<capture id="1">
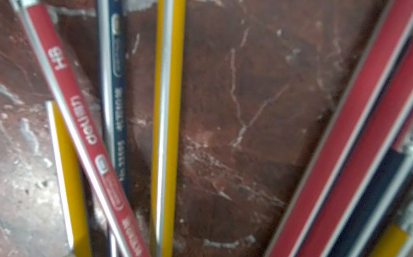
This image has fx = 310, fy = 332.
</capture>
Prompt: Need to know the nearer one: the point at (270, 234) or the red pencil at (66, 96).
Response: the red pencil at (66, 96)

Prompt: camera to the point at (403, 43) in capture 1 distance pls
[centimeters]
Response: 8.2cm

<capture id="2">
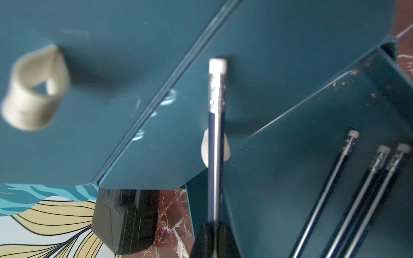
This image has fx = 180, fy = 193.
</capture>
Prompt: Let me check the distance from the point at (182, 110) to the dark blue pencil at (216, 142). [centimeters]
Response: 2.6cm

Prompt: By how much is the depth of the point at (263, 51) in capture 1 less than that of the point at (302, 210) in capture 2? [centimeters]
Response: 7.0cm

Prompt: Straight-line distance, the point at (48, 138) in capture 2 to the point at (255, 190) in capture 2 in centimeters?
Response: 17.8cm

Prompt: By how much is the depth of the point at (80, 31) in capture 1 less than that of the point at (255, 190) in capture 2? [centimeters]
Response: 11.0cm

